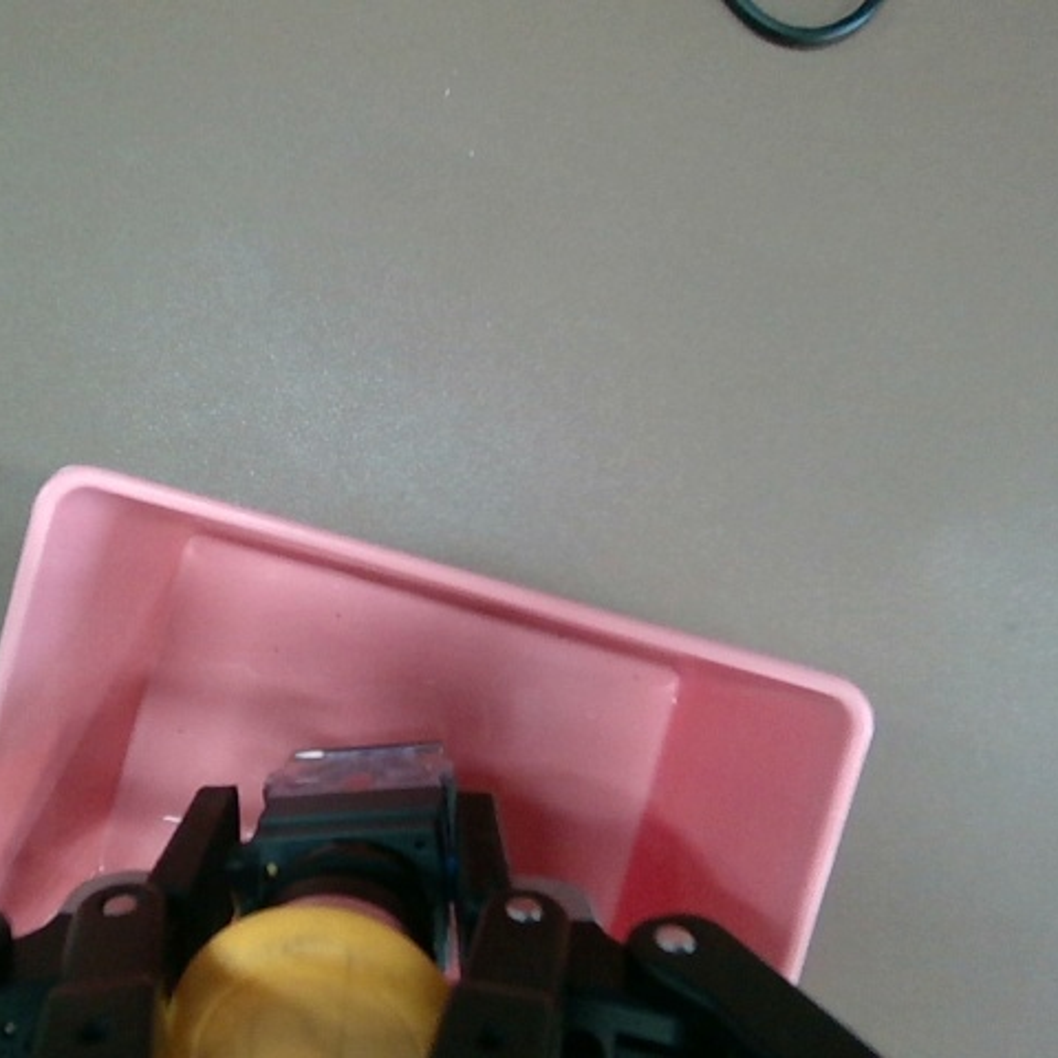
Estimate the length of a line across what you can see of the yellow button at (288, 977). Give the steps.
Physical size: about 3.4 cm
Opposite edges: (181, 977), (444, 977)
Size in pixels = 444 - 181 = 263 px
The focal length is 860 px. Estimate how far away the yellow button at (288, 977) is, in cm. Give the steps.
Depth = focal length * physical size / size in pixels = 860 * 3.4 / 263 = 11.1 cm
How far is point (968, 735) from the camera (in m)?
0.21
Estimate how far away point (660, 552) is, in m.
0.21
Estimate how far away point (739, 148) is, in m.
0.21
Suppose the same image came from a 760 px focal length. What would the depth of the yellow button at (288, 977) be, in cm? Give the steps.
Depth = focal length * physical size / size in pixels = 760 * 3.4 / 263 = 9.8 cm
